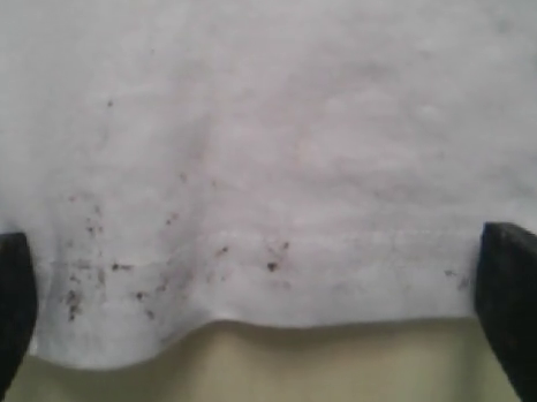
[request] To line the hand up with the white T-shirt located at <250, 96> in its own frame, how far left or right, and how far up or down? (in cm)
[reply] 0.1 cm left / 3.3 cm up
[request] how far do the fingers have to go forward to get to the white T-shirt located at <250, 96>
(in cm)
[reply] 1.7 cm
